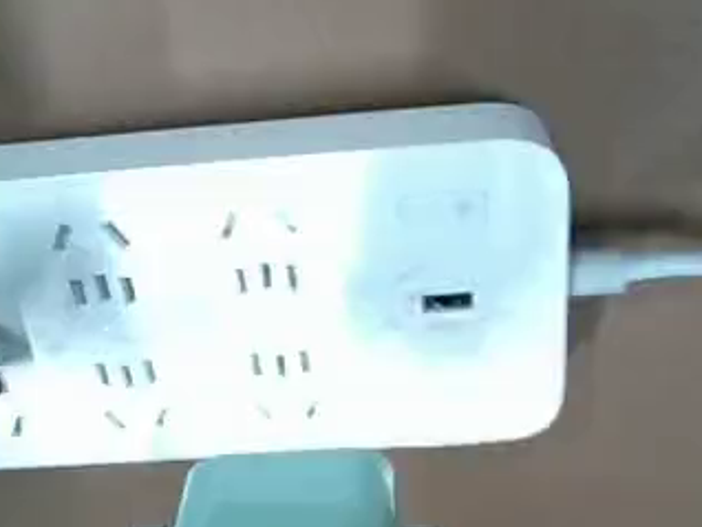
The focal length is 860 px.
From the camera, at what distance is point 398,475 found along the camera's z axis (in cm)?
27.5

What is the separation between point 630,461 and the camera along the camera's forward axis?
0.273m

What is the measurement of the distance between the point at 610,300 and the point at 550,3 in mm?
87

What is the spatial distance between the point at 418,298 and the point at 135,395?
3.14 inches

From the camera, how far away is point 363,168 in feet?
0.644

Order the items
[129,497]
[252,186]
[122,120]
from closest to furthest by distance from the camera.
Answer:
[252,186] → [122,120] → [129,497]

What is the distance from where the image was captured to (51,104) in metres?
0.217

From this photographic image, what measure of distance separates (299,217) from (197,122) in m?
0.041

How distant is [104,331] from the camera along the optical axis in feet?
0.712

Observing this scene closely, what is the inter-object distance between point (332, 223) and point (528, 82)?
0.062 metres

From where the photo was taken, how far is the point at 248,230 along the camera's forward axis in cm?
20.3

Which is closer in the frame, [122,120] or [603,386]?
[122,120]

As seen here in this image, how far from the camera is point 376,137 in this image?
0.201 metres

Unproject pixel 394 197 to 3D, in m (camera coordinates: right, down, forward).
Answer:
(0.010, -0.015, 0.199)

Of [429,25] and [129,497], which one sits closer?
[429,25]

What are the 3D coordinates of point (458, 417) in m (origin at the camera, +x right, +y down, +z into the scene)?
(0.028, 0.041, 0.228)

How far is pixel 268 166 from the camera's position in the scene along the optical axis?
0.196m

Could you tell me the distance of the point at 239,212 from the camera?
0.661 feet

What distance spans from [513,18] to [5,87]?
0.420 feet

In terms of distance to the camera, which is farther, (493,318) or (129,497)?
(129,497)

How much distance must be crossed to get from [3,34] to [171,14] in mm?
42

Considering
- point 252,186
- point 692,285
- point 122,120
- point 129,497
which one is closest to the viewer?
point 252,186

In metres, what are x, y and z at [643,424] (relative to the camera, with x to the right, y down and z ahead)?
(0.091, 0.050, 0.266)
